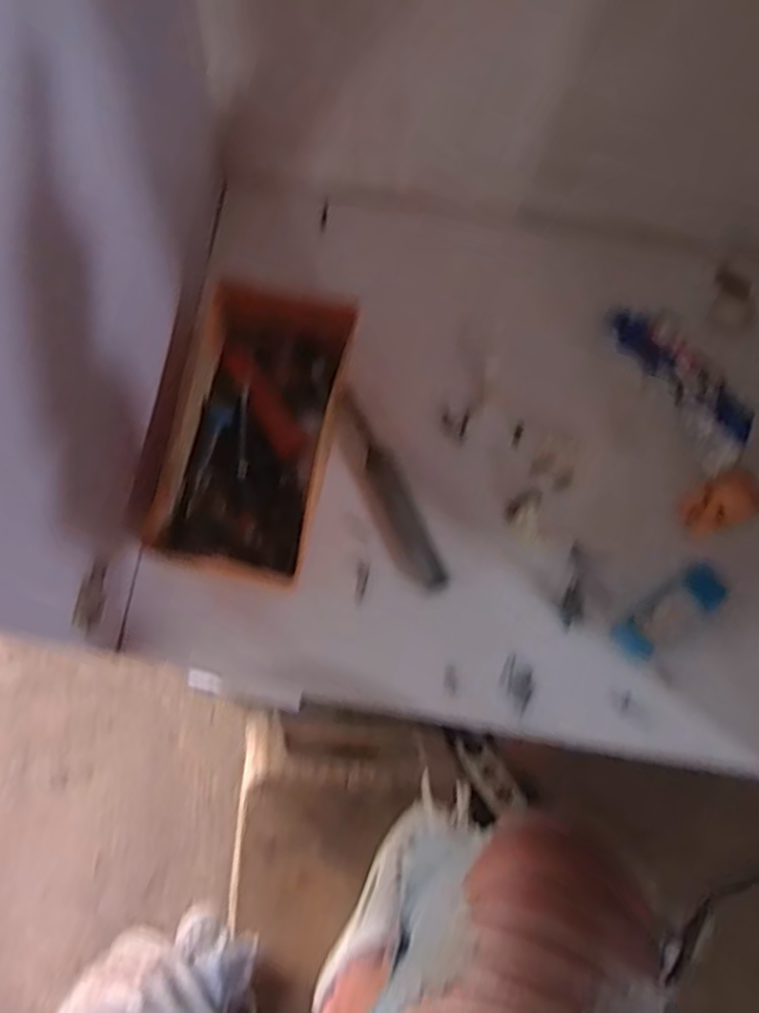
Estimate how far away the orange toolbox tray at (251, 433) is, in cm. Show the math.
Edges: (287, 292), (214, 572)
Real span ≈ 23.8 cm
Apparent span = √((287 - 214)² + (572 - 292)²) = 289 px
Focal length ≈ 740 px
Distance = focal length · real span / apparent span = 740 · 23.8 / 289 = 60.9 cm
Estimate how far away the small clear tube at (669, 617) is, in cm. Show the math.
Edges: (620, 649), (721, 574)
Real span ≈ 10.1 cm
Apparent span = √((721 - 620)² + (649 - 574)²) = 126 px
Distance = focal length · real span / apparent span = 740 · 10.1 / 126 = 59.3 cm
